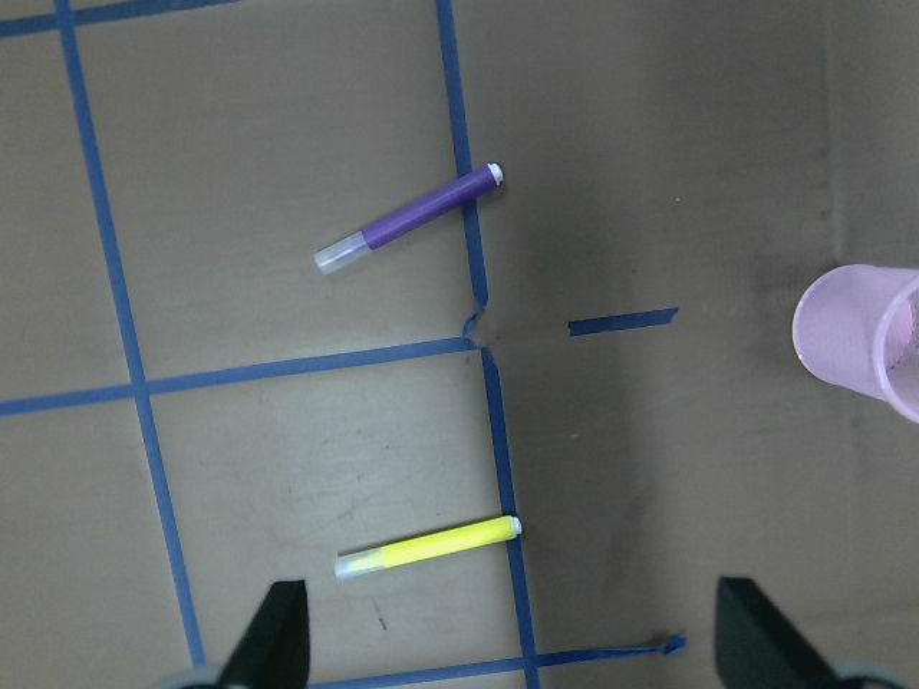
> Is rightward gripper motion going to take it away from the yellow pen at pixel (x=428, y=546)?
Yes.
> To drag the yellow pen at pixel (x=428, y=546) across to the purple pen at pixel (x=411, y=217), does it go up or down in the image?
Up.
> Tell me: left or right, which way does the purple pen at pixel (x=411, y=217) have to move in this photo to be in line with the gripper?
Right.
